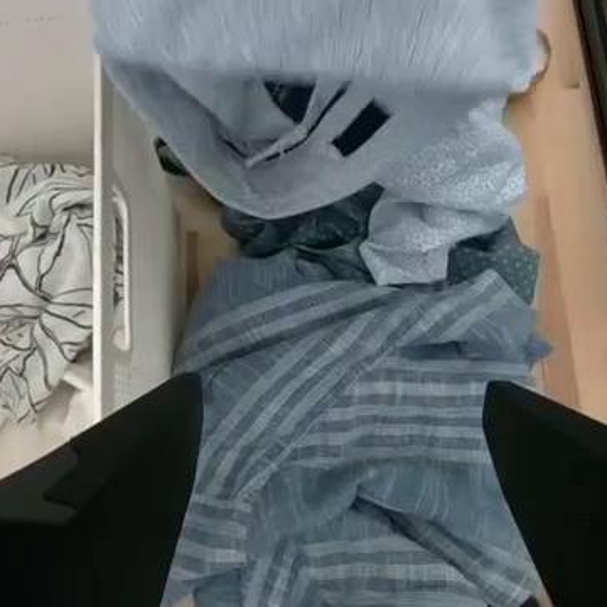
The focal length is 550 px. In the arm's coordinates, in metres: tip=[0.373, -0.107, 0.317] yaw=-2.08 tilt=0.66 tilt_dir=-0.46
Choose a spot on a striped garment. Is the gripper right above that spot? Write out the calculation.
Striped garment: pixel (351, 515)
Going straight down, the gripper lands at: (329, 451)
Error right in the image ≈ 0.014 m
Error up in the image ≈ -0.039 m
Image right, in the arm's axes = (cos(yaw), sin(yaw)) = (cos(-2.08), sin(-2.08)) = (-0.487, -0.873)
Image up, in the arm's axes = (-sin(yaw), cos(yaw)) = (0.873, -0.487)
Move = error right * image right + error up * image up = 0.014 * (-0.487, -0.873) + (-0.039) * (0.873, -0.487) = (-0.041, 0.007) m
Goal = tip + move = (0.373, -0.107) + (-0.041, 0.007) = (0.332, -0.100) m
Length of the move = sqrt((-0.041)^2 + 0.007^2) = 0.042 m
Lined up (within 0.02 m)? 0.042 >= 0.02, so no
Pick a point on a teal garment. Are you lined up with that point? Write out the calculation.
Teal garment: pixel (324, 233)
Going straight down, the gripper lands at: (329, 451)
Error right in the image ≈ -0.001 m
Error up in the image ≈ 0.151 m
Image right, in the arm's axes = (cos(yaw), sin(yaw)) = (cos(-2.08), sin(-2.08)) = (-0.487, -0.873)
Image up, in the arm's axes = (-sin(yaw), cos(yaw)) = (0.873, -0.487)
Move = error right * image right + error up * image up = -0.001 * (-0.487, -0.873) + 0.151 * (0.873, -0.487) = (0.132, -0.073) m
Goal = tip + move = (0.373, -0.107) + (0.132, -0.073) = (0.505, -0.180) m
Length of the move = sqrt(0.132^2 + (-0.073)^2) = 0.151 m
Lined up (within 0.02 m)? 0.151 >= 0.02, so no
